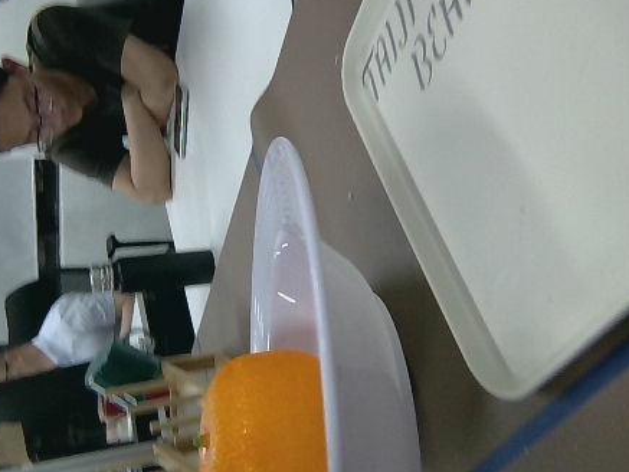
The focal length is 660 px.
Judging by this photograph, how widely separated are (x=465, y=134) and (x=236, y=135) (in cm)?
55.8

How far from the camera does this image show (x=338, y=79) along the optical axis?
20.09 inches

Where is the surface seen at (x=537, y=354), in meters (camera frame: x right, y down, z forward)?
(0.108, 0.057, 0.332)

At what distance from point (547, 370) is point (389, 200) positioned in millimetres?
159

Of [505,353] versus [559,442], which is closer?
[559,442]

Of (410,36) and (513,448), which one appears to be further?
(410,36)

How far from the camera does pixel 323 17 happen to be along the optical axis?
1.736ft

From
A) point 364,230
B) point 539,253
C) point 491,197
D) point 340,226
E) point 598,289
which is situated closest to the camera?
point 598,289

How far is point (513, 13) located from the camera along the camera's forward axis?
0.33m

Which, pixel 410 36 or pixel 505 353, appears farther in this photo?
pixel 410 36

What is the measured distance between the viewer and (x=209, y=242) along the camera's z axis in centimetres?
102.5

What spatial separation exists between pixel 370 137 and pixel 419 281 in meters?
0.11

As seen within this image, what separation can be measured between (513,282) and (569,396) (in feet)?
0.20

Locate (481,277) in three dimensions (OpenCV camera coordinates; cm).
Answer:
(8.9, 2.2, 36.4)

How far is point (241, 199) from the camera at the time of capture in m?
0.82

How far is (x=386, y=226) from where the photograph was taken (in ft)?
1.49

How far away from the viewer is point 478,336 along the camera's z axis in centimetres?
37.0

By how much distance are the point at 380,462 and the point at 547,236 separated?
0.17 metres

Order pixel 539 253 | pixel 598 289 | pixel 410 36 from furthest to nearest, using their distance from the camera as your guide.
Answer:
1. pixel 410 36
2. pixel 539 253
3. pixel 598 289

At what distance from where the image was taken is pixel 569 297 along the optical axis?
1.015 ft

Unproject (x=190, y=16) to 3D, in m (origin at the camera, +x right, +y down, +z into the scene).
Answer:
(-0.200, -0.355, 1.045)

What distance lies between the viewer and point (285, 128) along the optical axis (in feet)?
2.06

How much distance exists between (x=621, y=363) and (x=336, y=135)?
28.9 cm
